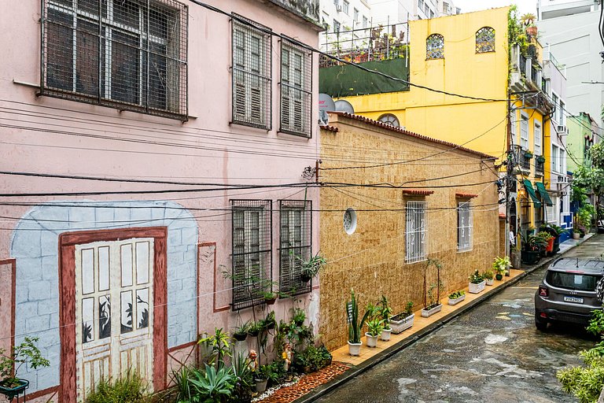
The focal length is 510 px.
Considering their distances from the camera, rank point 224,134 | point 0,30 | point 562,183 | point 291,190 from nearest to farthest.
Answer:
point 0,30
point 224,134
point 291,190
point 562,183

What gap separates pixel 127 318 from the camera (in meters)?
6.87

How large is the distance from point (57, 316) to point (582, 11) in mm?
54638

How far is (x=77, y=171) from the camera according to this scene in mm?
6207

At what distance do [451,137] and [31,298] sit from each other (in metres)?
19.9

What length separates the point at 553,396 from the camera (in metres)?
8.45

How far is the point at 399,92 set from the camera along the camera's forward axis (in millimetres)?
23281

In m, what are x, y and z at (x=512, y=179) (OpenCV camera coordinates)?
(8.91, -0.92, 21.41)

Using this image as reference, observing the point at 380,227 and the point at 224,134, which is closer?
the point at 224,134

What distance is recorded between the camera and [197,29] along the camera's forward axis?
306 inches

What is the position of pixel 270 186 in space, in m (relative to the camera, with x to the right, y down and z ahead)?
(-0.57, -0.27, 8.98)

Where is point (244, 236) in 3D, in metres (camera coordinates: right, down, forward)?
(-0.99, 0.60, 8.66)

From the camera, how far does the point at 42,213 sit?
19.4ft

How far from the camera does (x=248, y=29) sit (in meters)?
8.78

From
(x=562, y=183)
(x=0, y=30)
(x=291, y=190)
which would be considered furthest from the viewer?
(x=562, y=183)

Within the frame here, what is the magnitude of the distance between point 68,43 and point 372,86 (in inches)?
733

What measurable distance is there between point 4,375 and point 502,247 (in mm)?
21404

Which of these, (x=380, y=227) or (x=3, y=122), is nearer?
(x=3, y=122)

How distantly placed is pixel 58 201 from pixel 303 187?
4.93m

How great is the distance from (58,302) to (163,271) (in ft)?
5.21

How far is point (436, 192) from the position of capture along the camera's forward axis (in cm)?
1602

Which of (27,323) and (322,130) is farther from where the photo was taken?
(322,130)

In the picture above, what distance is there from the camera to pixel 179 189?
7.50m
